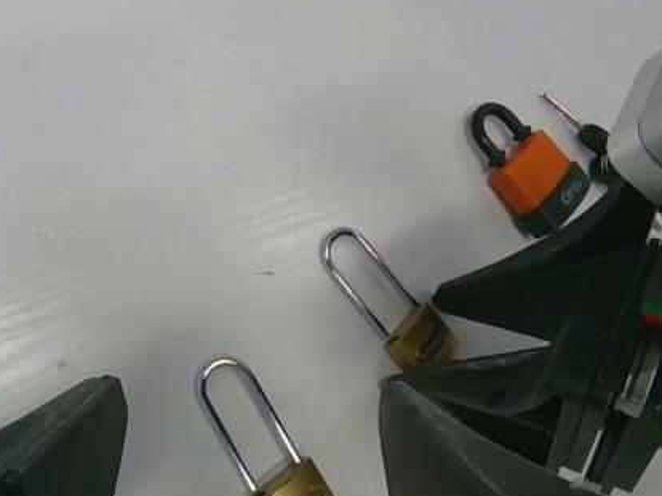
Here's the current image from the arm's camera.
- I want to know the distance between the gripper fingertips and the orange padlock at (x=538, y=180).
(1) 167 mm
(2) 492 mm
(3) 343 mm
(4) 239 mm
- 4
